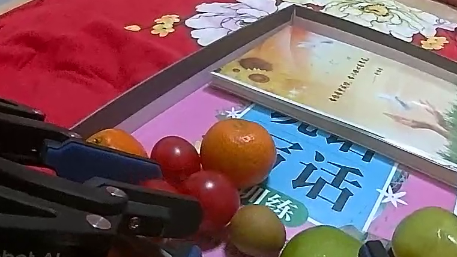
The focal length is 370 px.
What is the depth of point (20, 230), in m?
0.062
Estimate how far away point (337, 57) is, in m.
0.335
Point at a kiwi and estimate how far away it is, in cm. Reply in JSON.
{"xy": [258, 233], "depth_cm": 16.6}
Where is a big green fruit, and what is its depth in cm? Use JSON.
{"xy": [432, 244], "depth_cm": 15.0}
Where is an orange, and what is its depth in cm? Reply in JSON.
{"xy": [238, 149], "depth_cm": 19.1}
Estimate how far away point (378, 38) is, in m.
0.351
